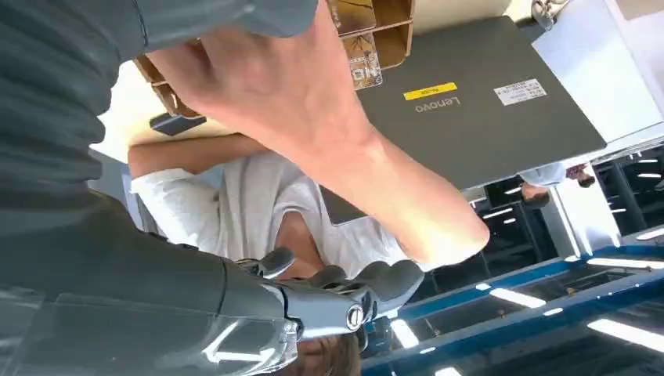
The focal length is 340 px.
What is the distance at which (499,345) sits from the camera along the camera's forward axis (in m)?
3.39

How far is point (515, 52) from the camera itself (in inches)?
18.39

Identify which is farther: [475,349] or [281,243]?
[475,349]

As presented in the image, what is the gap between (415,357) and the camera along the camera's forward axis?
328.8 cm

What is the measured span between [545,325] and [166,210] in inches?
155.95

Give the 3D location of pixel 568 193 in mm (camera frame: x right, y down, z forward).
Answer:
(3368, 35, 4799)

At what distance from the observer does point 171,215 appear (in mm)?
586

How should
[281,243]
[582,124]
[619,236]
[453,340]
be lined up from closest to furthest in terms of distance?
[582,124] < [281,243] < [453,340] < [619,236]

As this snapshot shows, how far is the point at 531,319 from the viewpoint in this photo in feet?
11.01

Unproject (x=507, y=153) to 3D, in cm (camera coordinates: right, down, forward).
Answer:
(20.7, -4.4, 39.8)

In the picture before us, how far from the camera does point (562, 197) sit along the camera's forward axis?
15.732ft

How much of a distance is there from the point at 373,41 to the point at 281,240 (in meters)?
0.41

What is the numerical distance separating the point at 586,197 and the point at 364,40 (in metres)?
5.79

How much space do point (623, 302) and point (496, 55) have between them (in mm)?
4161

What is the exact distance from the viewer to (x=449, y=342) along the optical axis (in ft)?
10.86

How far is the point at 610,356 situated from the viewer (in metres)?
2.90

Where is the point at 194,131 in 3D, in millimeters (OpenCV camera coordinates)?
(-240, -104, 589)

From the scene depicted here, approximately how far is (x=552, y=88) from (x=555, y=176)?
1963 millimetres

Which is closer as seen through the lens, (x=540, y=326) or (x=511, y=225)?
(x=540, y=326)

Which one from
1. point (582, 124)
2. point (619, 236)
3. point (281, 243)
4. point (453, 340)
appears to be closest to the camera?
point (582, 124)

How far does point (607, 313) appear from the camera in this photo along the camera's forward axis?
3.35 m

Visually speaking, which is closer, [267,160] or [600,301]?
[267,160]

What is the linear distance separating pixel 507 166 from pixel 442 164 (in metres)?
0.07
